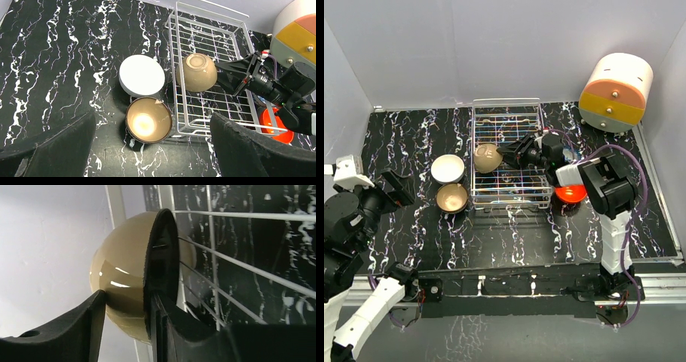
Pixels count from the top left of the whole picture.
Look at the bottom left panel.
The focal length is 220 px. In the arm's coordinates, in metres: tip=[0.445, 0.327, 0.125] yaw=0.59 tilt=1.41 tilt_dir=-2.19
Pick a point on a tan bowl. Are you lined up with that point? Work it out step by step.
Tan bowl: pixel (123, 272)
Going straight down, the gripper lands at: (273, 269)
Gap right in the picture: about -0.011 m
Gap up in the picture: about 0.014 m
Picture right, in the arm's axes = (cos(yaw), sin(yaw)) = (cos(0.59), sin(0.59)) = (0.831, 0.556)
Picture up, in the arm's axes = (-sin(yaw), cos(yaw)) = (-0.556, 0.831)
Move = gap right * picture right + gap up * picture up = -0.011 * (0.831, 0.556) + 0.014 * (-0.556, 0.831) = (-0.017, 0.006) m
New position = tip + move = (0.445, 0.327) + (-0.017, 0.006) = (0.428, 0.333) m
Length of the move = sqrt((-0.017)^2 + 0.006^2) = 0.018 m
Lined up (within 0.02 m)? 0.018 < 0.02, so yes
